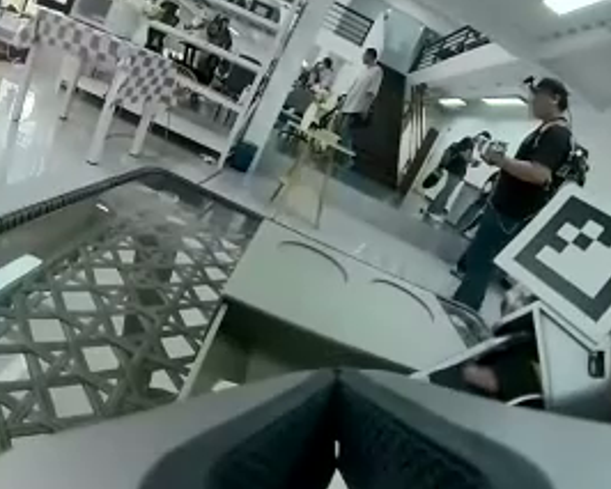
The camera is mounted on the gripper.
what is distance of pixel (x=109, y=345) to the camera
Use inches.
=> The camera is 8.9 inches from pixel (x=109, y=345).
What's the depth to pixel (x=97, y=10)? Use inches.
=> The depth is 72.6 inches.
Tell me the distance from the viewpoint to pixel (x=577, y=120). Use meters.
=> Maybe 3.550 meters.
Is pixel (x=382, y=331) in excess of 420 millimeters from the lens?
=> No.
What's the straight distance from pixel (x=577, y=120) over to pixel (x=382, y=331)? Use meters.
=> Roughly 5.037 meters.
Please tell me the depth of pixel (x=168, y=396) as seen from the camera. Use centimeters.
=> It's 21.6 centimeters away.
